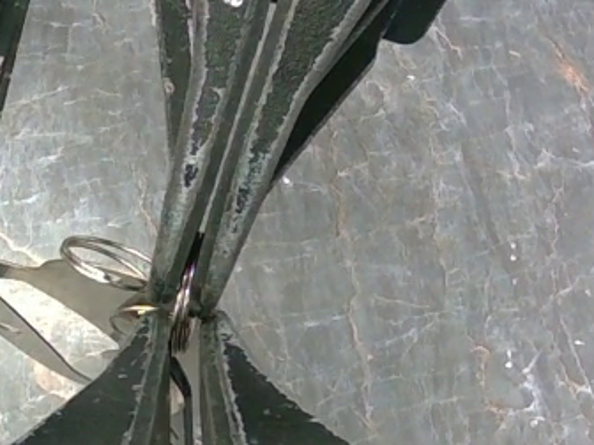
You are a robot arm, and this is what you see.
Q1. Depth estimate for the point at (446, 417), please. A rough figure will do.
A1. 40 centimeters

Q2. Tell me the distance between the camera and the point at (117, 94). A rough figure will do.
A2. 42 centimeters

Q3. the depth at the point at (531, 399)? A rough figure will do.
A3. 41 centimeters

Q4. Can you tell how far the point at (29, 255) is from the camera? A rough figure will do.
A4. 38 centimeters

